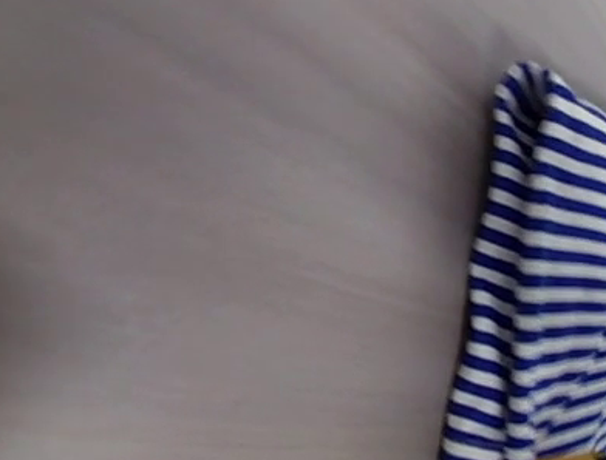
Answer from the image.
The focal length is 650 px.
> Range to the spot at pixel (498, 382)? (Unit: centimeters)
approx. 22.6cm
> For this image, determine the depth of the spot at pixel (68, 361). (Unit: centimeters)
approx. 11.8cm
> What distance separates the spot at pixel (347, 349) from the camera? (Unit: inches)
approx. 7.1in
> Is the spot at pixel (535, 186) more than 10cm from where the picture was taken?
yes
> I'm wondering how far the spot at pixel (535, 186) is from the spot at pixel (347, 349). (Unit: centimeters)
approx. 9.3cm
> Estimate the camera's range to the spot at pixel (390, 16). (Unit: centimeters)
approx. 19.1cm
